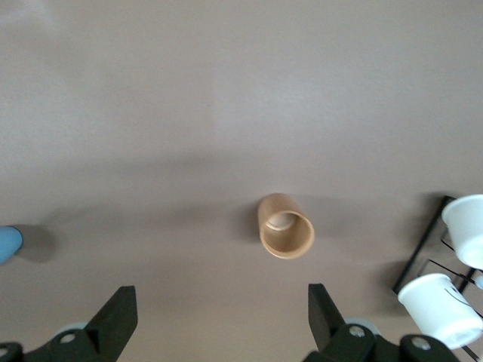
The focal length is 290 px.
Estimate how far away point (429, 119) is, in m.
0.542
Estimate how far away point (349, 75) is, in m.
0.528
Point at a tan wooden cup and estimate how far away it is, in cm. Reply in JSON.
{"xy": [286, 225], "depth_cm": 56.6}
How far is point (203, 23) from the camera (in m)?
0.512
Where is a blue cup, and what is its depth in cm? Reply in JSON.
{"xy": [8, 243], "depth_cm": 54.6}
